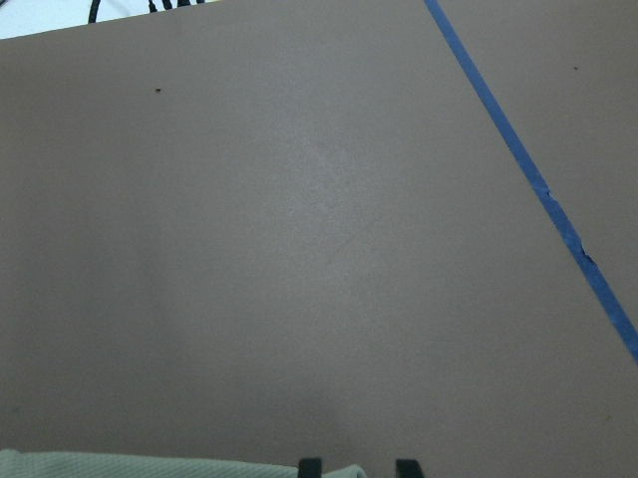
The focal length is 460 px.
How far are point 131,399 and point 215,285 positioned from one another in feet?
0.23

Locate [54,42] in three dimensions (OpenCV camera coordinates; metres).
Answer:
(-0.191, -0.140, 0.329)

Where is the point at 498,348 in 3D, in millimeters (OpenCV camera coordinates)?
(93, 58, 240)

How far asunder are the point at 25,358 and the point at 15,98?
180mm

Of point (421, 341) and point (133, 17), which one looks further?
point (133, 17)

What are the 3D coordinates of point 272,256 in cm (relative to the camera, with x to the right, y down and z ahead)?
(-2.7, 1.1, 25.8)

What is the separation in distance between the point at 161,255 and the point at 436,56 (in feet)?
0.78

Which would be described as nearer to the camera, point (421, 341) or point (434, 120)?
point (421, 341)

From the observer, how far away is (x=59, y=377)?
22.5 cm

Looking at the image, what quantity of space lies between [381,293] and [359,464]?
3.35 inches

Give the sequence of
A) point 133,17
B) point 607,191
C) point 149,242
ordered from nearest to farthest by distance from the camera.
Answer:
1. point 149,242
2. point 607,191
3. point 133,17

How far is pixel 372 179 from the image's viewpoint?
28.5cm

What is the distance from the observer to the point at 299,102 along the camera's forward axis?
1.021ft

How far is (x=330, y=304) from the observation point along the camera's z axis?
24.7cm

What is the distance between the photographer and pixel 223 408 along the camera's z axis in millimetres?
221

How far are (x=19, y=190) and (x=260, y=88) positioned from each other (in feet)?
0.53

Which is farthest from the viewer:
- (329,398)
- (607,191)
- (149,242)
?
(607,191)

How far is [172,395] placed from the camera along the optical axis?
0.22 metres

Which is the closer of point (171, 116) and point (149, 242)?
point (149, 242)

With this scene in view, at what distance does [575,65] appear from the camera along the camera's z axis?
336 mm

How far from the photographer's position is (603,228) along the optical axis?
0.900 ft

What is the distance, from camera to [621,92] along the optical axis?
32.5 centimetres

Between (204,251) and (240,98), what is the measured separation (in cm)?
11.5
